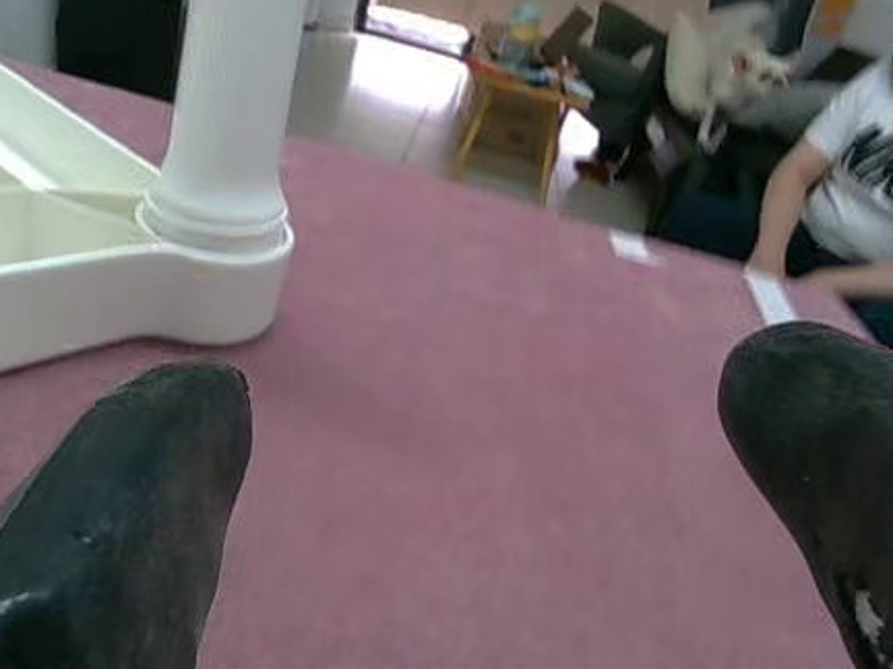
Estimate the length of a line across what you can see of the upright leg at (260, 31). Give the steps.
Real size ≈ 4.1 cm
Endpoints: (186, 21), (301, 37)
Size in pixels = sqrt((301 - 186)^2 + (37 - 21)^2) = 116 px
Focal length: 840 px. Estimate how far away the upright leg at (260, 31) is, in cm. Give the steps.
Depth = focal length * real size / size in pixels = 840 * 4.1 / 116 = 29.7 cm
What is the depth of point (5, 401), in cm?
29.3
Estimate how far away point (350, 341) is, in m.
0.419
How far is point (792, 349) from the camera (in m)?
0.090
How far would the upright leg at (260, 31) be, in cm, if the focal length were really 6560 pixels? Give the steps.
Depth = focal length * real size / size in pixels = 6560 * 4.1 / 116 = 231.9 cm
